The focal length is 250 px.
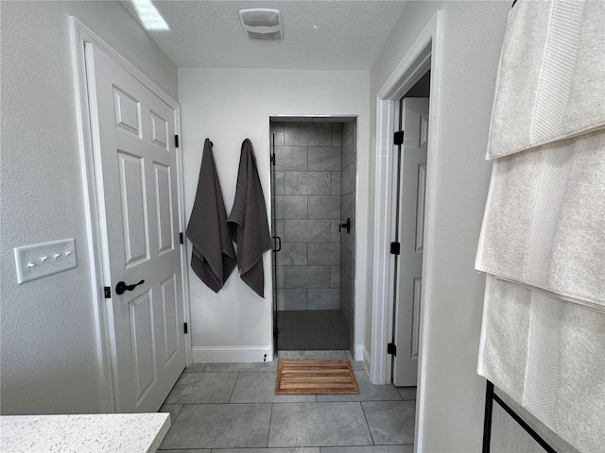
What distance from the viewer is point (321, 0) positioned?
1266 millimetres

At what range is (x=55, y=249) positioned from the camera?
0.94 meters

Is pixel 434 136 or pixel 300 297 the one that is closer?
pixel 434 136

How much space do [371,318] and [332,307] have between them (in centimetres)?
129

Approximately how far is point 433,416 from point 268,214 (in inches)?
61.4

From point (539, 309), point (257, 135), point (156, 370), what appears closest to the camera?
point (539, 309)

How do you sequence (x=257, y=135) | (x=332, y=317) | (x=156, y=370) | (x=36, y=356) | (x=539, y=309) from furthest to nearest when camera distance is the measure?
(x=332, y=317) > (x=257, y=135) > (x=156, y=370) > (x=36, y=356) > (x=539, y=309)

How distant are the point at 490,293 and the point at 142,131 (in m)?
1.81

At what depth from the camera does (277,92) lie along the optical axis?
6.36ft

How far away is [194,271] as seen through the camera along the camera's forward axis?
1955mm

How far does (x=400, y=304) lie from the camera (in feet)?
5.78

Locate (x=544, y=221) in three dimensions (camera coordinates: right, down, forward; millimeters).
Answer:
(475, -10, 486)

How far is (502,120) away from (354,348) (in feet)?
6.72

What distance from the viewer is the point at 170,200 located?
179cm

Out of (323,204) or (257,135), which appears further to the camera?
(323,204)

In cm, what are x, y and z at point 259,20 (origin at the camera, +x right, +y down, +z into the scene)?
(-24, -117, 140)

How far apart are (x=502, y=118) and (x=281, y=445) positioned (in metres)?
1.78

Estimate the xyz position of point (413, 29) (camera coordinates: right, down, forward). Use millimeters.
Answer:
(545, -967, 1212)

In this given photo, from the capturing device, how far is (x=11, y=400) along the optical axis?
0.79 meters

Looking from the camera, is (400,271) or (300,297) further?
(300,297)

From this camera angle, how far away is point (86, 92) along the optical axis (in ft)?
3.57

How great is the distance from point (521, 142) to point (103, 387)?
179 centimetres

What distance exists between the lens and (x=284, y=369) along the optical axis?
78.8 inches
